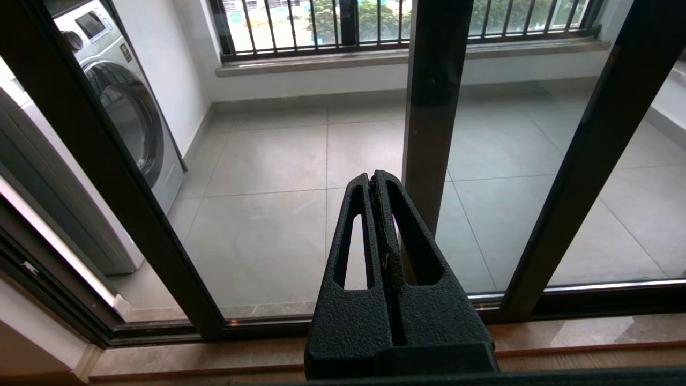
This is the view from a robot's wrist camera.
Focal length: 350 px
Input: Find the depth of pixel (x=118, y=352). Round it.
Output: 117 cm
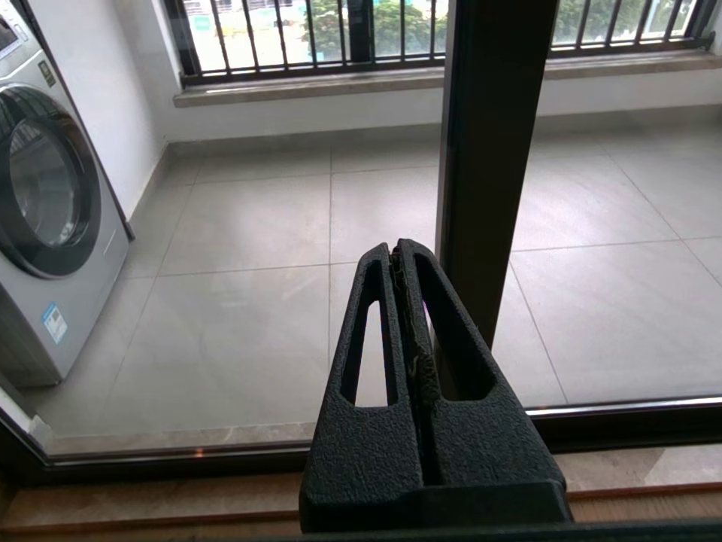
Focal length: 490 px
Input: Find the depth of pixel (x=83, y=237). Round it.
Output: 147 cm
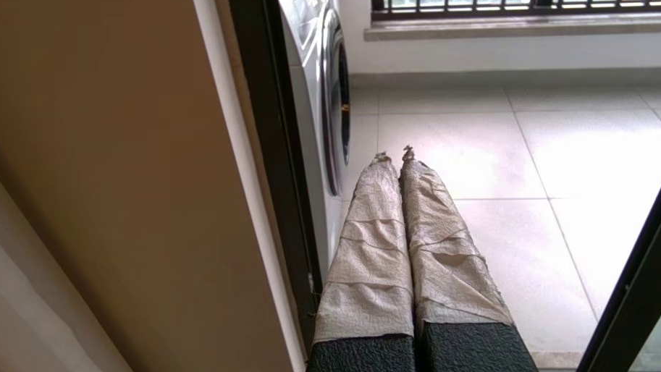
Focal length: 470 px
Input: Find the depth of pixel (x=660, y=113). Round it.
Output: 209 cm
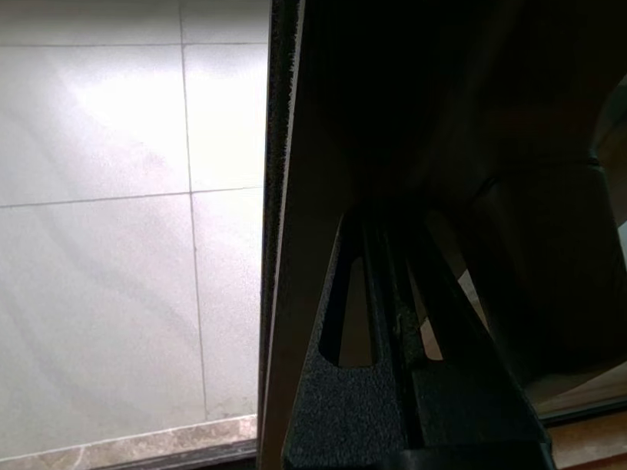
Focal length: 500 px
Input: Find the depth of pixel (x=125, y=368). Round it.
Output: 125 cm
